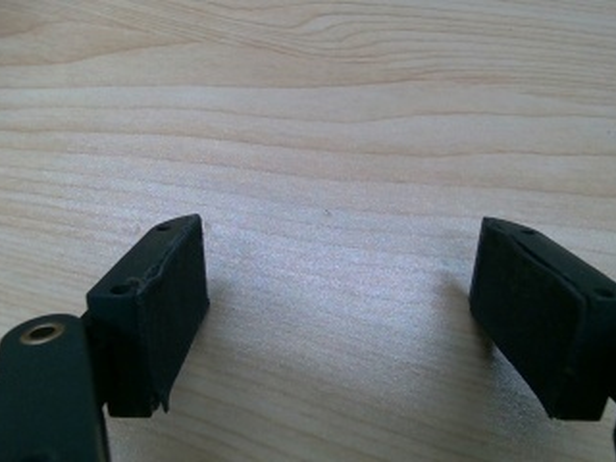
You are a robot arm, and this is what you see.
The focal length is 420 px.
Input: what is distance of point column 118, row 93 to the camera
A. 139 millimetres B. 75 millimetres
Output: A
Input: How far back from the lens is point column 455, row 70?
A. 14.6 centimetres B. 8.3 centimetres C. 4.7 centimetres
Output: A
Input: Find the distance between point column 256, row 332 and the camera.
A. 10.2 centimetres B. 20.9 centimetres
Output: A
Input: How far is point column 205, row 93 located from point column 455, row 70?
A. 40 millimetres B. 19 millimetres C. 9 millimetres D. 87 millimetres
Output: D
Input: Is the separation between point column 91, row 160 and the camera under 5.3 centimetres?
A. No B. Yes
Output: A
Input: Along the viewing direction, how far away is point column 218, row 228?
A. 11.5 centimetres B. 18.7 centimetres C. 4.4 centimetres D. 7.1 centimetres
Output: A
